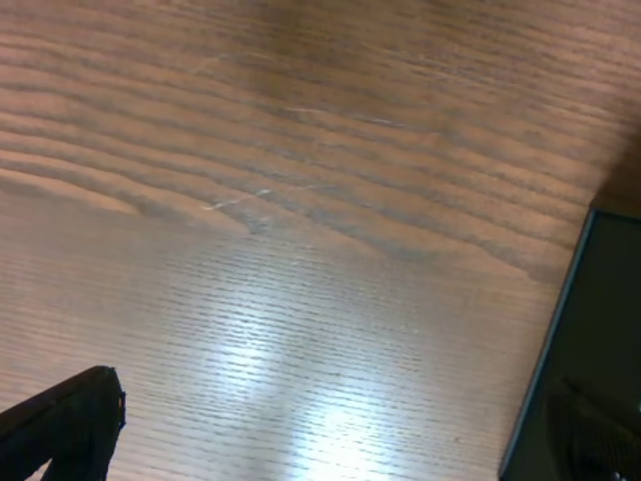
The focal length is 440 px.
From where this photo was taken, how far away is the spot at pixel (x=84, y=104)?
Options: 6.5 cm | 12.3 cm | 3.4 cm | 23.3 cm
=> 23.3 cm
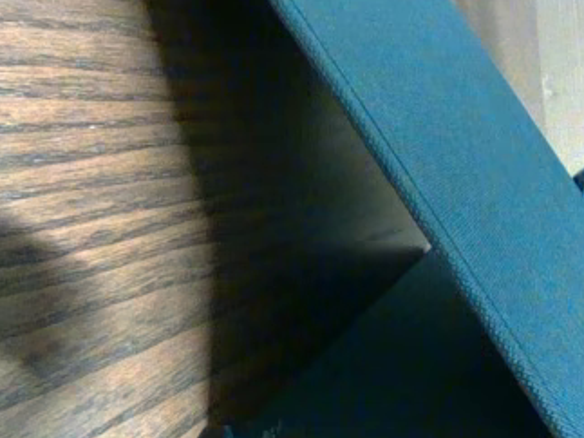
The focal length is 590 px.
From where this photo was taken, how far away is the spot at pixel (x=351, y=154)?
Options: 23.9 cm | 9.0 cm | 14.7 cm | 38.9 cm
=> 23.9 cm
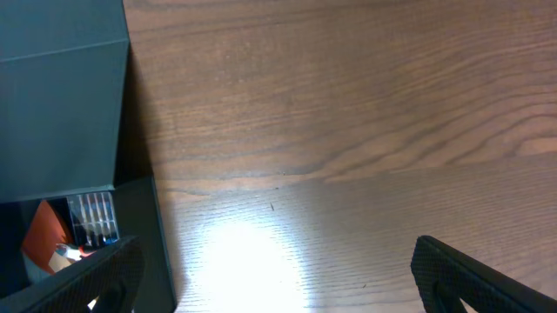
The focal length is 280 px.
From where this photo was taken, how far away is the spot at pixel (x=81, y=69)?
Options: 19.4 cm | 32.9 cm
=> 32.9 cm
